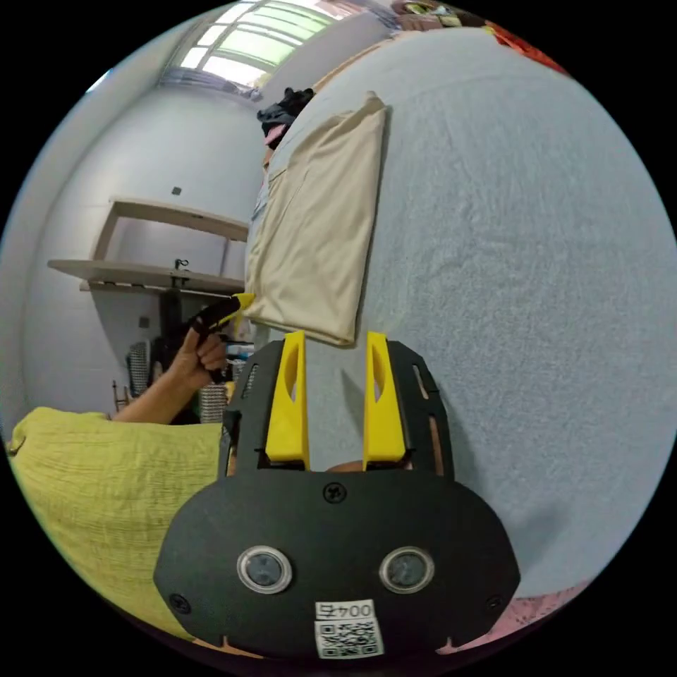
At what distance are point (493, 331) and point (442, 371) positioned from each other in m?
0.069

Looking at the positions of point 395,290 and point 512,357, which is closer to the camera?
point 512,357

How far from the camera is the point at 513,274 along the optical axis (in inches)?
5.62

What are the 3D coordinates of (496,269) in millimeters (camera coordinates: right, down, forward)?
(158, -76, 154)

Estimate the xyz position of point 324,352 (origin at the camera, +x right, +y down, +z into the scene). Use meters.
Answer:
(-0.028, 0.013, 0.330)

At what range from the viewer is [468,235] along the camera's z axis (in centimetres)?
17.3

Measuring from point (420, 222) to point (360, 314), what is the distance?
0.151 m

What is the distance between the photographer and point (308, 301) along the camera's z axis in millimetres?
348

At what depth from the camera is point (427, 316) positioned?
21.1 centimetres

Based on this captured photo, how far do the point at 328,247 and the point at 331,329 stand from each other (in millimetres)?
143

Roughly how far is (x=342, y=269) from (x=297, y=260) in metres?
0.141

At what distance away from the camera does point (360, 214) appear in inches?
10.63

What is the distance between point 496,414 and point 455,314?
0.112 meters

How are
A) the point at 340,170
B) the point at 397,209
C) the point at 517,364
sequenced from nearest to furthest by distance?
the point at 517,364 < the point at 397,209 < the point at 340,170

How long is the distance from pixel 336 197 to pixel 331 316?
229 mm

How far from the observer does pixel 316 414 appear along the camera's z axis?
0.338m

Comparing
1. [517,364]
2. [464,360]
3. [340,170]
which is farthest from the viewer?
[340,170]

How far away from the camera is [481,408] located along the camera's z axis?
162mm

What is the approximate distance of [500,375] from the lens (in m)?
0.152

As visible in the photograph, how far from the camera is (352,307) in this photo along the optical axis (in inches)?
10.99

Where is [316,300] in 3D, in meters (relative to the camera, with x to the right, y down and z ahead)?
(-0.042, -0.075, 0.333)

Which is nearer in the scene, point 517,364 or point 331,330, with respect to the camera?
point 517,364

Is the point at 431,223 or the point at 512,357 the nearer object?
the point at 512,357
